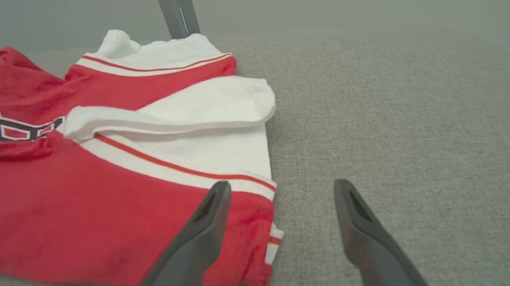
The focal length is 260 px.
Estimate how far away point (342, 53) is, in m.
0.272
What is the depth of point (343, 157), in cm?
17.9
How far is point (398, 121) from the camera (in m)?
0.202
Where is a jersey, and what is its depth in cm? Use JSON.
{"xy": [39, 205], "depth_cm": 15.4}
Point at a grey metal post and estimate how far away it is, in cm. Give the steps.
Position in the image: (175, 6)
Opposite edges: (161, 9), (191, 1)
Size in the image = √((191 - 161)² + (9 - 1)²) = 31 px
True size ≈ 6.7 cm
Depth = focal length × true size / size in the image = 260 × 6.7 / 31 = 56.2 cm
